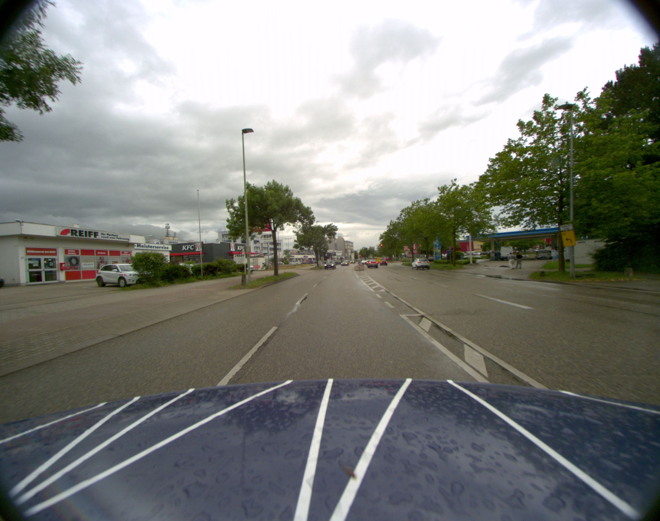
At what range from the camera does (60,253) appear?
19449mm

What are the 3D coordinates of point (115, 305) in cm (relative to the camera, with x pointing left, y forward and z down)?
(862, 928, 170)

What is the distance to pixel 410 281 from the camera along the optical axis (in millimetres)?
17155

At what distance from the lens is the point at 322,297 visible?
10656 mm

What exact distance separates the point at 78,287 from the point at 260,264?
28.1 m

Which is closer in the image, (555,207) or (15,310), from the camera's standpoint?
(15,310)

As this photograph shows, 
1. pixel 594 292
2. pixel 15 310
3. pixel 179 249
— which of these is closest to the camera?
pixel 15 310

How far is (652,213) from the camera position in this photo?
12856mm

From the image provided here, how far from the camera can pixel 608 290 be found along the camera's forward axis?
10904mm

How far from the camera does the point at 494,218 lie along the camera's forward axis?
2807cm

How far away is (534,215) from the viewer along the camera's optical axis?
17.9 metres

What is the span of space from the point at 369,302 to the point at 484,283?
1016 centimetres

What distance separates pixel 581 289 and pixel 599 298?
10.0 feet

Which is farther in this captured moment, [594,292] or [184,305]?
[594,292]

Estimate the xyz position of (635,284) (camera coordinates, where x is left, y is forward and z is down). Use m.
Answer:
(-15.55, 11.84, 1.09)

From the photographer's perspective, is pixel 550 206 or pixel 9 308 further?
pixel 550 206

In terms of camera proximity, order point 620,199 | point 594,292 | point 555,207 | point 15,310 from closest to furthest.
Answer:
1. point 15,310
2. point 594,292
3. point 620,199
4. point 555,207

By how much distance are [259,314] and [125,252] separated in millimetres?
26636

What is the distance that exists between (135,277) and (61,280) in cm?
1072

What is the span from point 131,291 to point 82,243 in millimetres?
13599

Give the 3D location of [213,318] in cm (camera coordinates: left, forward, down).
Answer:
(366, 722, 172)

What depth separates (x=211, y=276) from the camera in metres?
21.3

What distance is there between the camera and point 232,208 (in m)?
17.7
